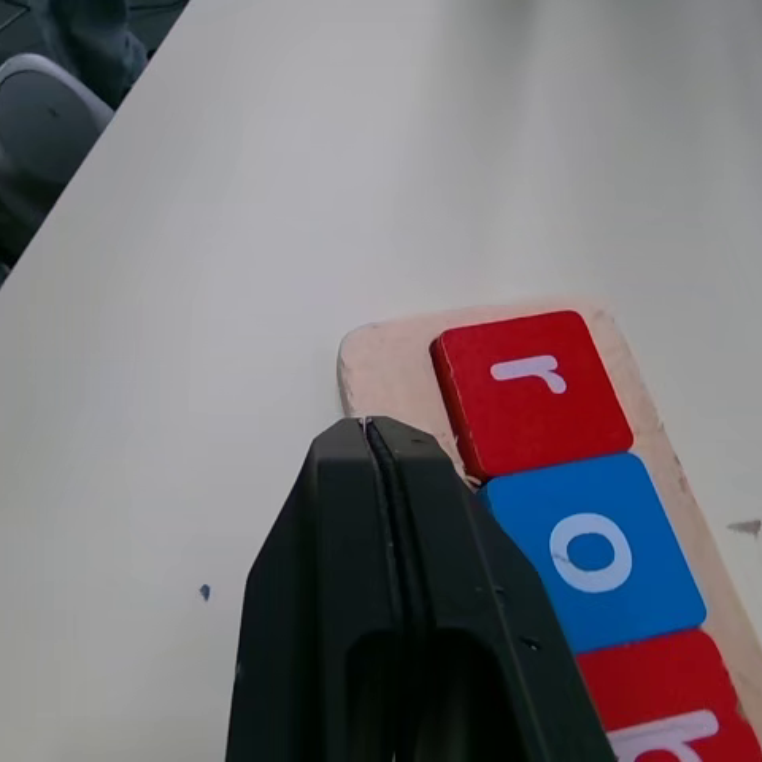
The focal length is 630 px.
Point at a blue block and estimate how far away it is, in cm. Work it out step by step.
Pixel: (586, 519)
Endpoints: (558, 467), (633, 640)
Span in the image = sqrt((633 - 558)^2 + (640 - 467)^2) = 189 px
Physical span: about 3.1 cm
Distance = focal length * physical span / span in the image = 630 * 3.1 / 189 = 10.3 cm
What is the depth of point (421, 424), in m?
0.130
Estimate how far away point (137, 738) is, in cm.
11.9
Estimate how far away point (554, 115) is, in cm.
18.6
